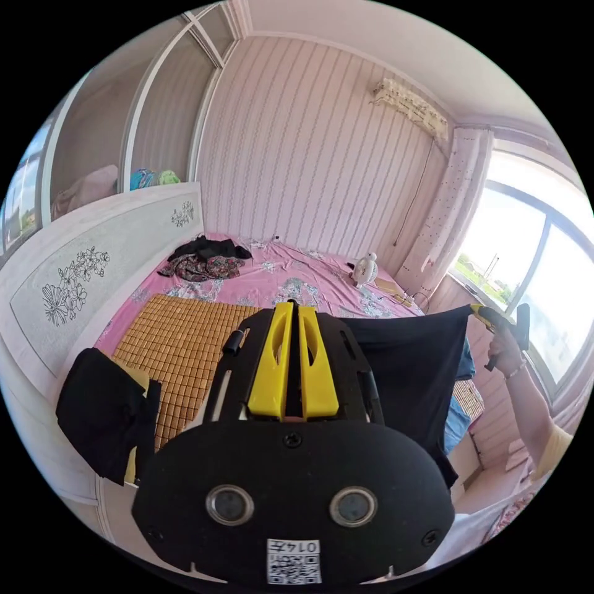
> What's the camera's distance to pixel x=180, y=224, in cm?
117.4 cm
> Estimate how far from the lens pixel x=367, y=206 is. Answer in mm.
1686 mm
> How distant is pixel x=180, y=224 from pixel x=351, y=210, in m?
1.685 m
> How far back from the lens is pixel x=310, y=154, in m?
1.306 m
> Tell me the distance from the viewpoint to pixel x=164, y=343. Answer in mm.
605 mm
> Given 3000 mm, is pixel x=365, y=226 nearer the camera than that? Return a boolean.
true
